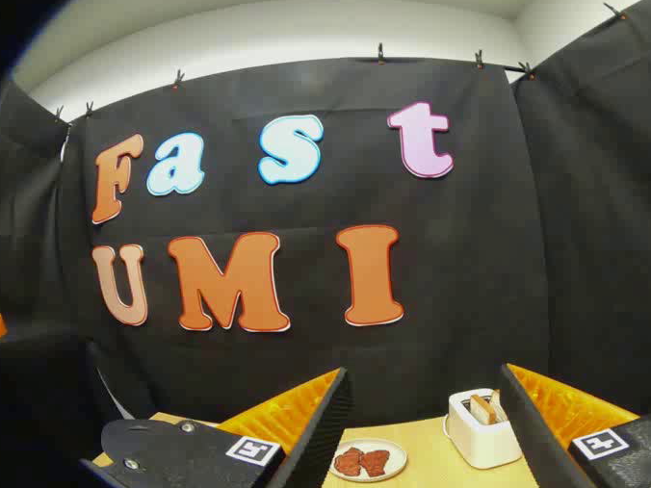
camera to the point at [608, 387] distance pls
I need it in centimeters.
Its depth is about 48.9 cm.

Of the chopstick holder @ [481, 431] and the point at [387, 414], is the latter farther from the camera? (Y/N)
Y.

Where along the depth axis is the point at [416, 250], counting from the camera? I need it in centimeters.
It's roughly 81.9 cm from the lens.

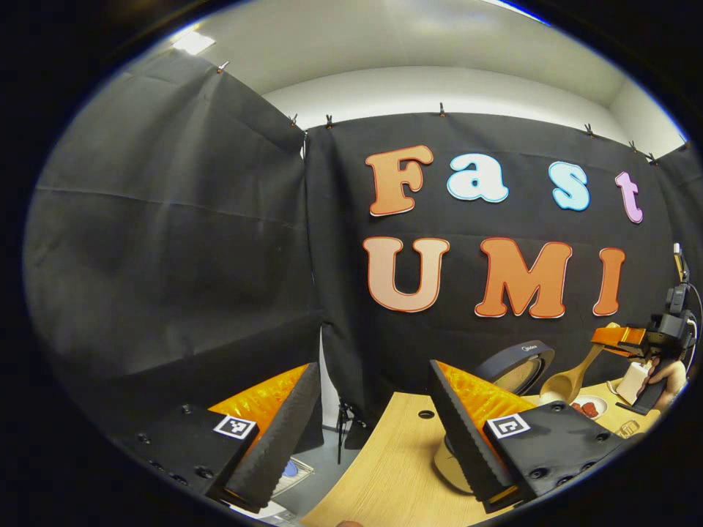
camera to the point at [332, 219] distance pls
I need it in centimeters.
Its depth is about 94.9 cm.

Of the point at [496, 348] and the point at [288, 173], is the latter farther from the camera? (Y/N)
Y.

Where along the depth axis is the point at [335, 380], counting from the camera? I need it in centimeters.
It's roughly 100.4 cm from the lens.

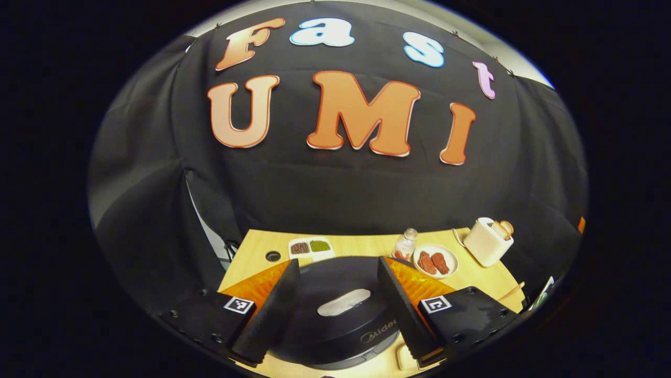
camera to the wooden table @ [361, 244] distance pls
I need it in centimeters.
Its depth is about 61.0 cm.

Of the point at [314, 181] and the point at [216, 271], is the latter farther from the camera? (Y/N)
Y.

Where along the depth axis is the point at [239, 84], counting from the camera? I need it in centimeters.
It's roughly 38.6 cm from the lens.

